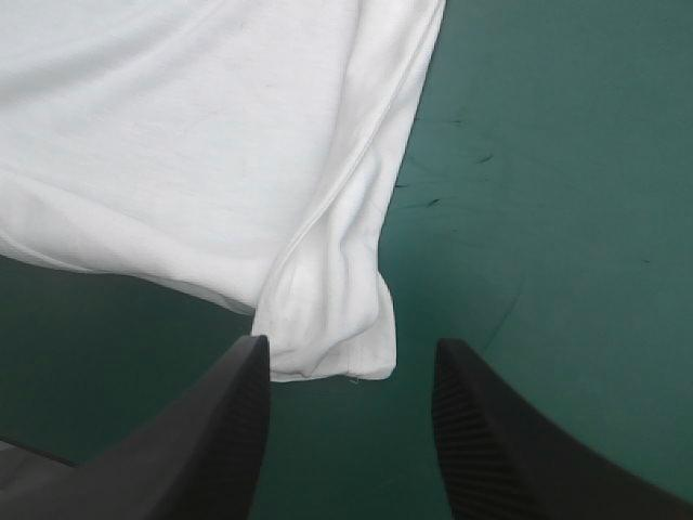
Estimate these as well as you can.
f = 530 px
pixel column 167, row 442 distance from viewpoint - 77mm.
pixel column 383, row 306 to pixel column 248, row 246 straight line - 73mm.
pixel column 233, row 21 distance from viewpoint - 267mm.
range to pixel column 383, row 306 - 255mm.
dist pixel column 117, row 359 to pixel column 233, row 21 - 179mm.
